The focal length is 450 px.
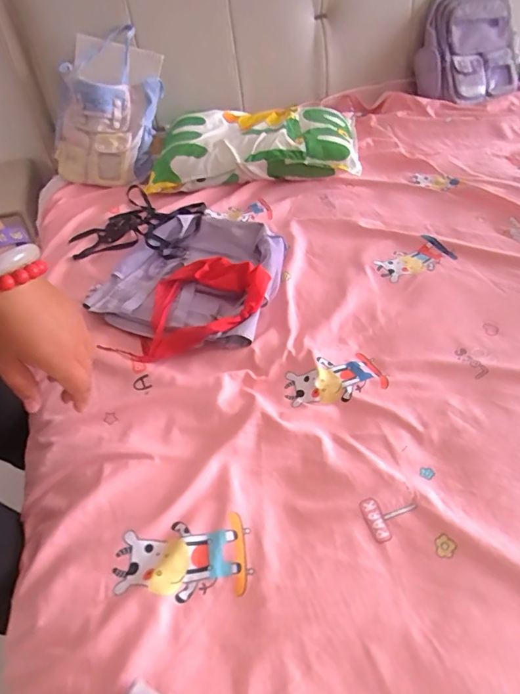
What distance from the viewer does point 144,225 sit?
3.609 feet

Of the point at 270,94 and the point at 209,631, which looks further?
the point at 270,94

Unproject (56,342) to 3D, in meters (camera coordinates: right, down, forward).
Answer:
(-0.167, -0.004, 0.368)

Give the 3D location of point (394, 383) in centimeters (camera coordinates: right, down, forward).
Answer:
(22.6, 6.1, 75.3)

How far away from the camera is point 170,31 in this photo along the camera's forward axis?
1.238m

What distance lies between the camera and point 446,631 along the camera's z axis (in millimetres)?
509

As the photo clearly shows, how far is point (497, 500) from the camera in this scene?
604mm

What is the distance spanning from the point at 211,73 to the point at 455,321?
42.46 inches

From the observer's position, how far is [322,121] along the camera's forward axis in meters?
1.186

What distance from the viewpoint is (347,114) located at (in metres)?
1.336

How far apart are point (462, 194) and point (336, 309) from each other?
47.0cm

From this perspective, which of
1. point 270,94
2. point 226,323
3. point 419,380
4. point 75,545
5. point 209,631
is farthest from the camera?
point 270,94

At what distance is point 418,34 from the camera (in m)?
1.232

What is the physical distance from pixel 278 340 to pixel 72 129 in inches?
33.99

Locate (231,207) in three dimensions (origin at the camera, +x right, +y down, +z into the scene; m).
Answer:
(-0.074, -0.359, 1.155)

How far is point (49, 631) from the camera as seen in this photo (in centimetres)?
54.7

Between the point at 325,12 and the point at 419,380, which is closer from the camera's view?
the point at 419,380

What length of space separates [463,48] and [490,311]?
77.1 cm

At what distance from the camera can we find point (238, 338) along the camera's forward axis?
825 mm

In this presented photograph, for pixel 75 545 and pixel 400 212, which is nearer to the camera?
pixel 75 545

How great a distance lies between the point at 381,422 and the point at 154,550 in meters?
0.383

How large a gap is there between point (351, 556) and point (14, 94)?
143.2cm

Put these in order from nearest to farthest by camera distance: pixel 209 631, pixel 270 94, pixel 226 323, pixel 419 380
pixel 209 631 → pixel 419 380 → pixel 226 323 → pixel 270 94
